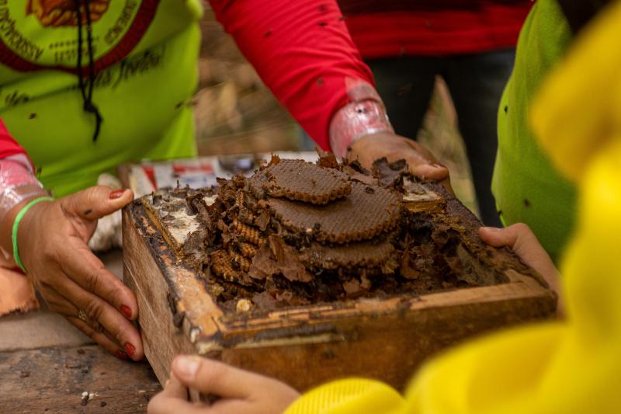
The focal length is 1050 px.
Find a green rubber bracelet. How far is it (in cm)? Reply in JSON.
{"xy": [17, 226], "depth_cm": 97.5}
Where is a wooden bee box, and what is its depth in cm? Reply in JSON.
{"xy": [324, 325], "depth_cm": 76.5}
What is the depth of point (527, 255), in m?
0.871
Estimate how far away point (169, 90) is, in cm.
127.0
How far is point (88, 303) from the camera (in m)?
0.940
